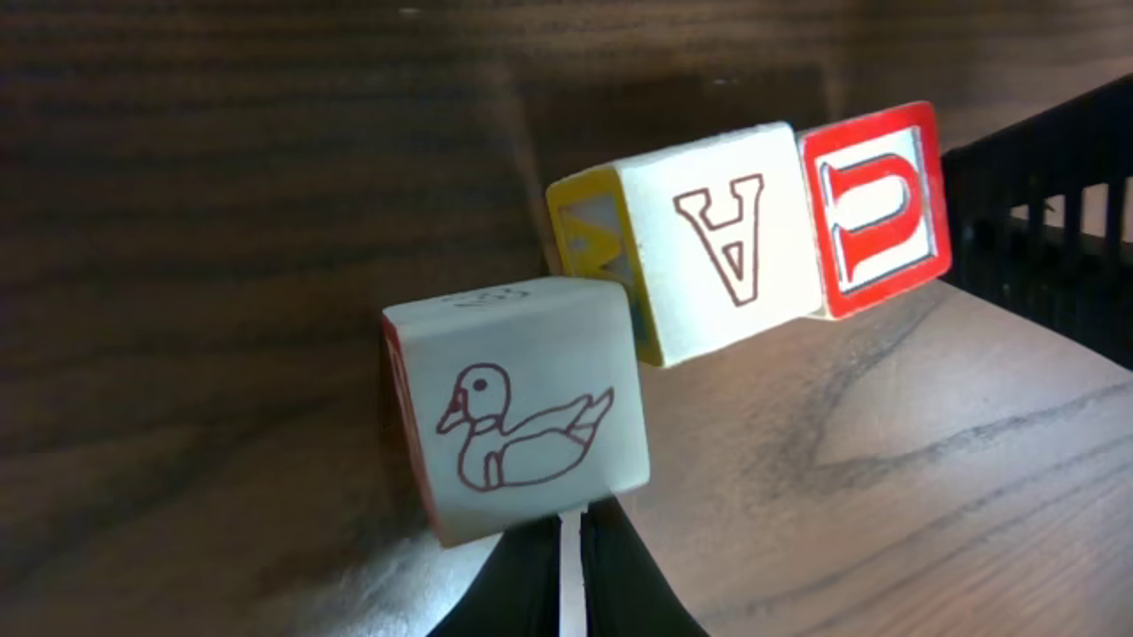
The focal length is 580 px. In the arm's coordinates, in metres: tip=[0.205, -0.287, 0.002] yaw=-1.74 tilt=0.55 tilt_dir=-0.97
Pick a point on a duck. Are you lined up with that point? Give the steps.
Duck: pixel (517, 453)
Where the gripper would land: (537, 493)
Gap right in the image ≈ -0.013 m
Gap up in the image ≈ 0.018 m
Image right, in the arm's axes = (cos(yaw), sin(yaw)) = (cos(-1.74), sin(-1.74)) = (-0.168, -0.986)
Image up, in the arm's axes = (-sin(yaw), cos(yaw)) = (0.986, -0.168)
Move = gap right × image right + gap up × image up = -0.013 × (-0.168, -0.986) + 0.018 × (0.986, -0.168) = (0.020, 0.010) m
Goal = tip + move = (0.205, -0.287) + (0.020, 0.010) = (0.225, -0.277) m
Length of the move = √(0.020² + 0.010²) = 0.022 m
Lined up (within 0.02 m)? 0.022 ≥ 0.02, so no
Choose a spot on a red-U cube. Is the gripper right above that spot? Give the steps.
Red-U cube: pixel (871, 156)
Where the gripper would land: (537, 493)
Gap right in the image ≈ 0.044 m
Gap up in the image ≈ 0.059 m
Image right, in the arm's axes = (cos(yaw), sin(yaw)) = (cos(-1.74), sin(-1.74)) = (-0.168, -0.986)
Image up, in the arm's axes = (-sin(yaw), cos(yaw)) = (0.986, -0.168)
Move = gap right × image right + gap up × image up = 0.044 × (-0.168, -0.986) + 0.059 × (0.986, -0.168) = (0.051, -0.053) m
Goal = tip + move = (0.205, -0.287) + (0.051, -0.053) = (0.256, -0.340) m
Length of the move = √(0.051² + (-0.053)²) = 0.074 m
Lined up (within 0.02 m)? 0.074 ≥ 0.02, so no
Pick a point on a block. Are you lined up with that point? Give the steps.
Block: pixel (682, 220)
Where the gripper would land: (537, 493)
Gap right in the image ≈ 0.010 m
Gap up in the image ≈ 0.048 m
Image right, in the arm's axes = (cos(yaw), sin(yaw)) = (cos(-1.74), sin(-1.74)) = (-0.168, -0.986)
Image up, in the arm's axes = (-sin(yaw), cos(yaw)) = (0.986, -0.168)
Move = gap right × image right + gap up × image up = 0.010 × (-0.168, -0.986) + 0.048 × (0.986, -0.168) = (0.046, -0.018) m
Goal = tip + move = (0.205, -0.287) + (0.046, -0.018) = (0.251, -0.305) m
Length of the move = √(0.046² + (-0.018)²) = 0.049 m
Lined up (within 0.02 m)? 0.049 ≥ 0.02, so no
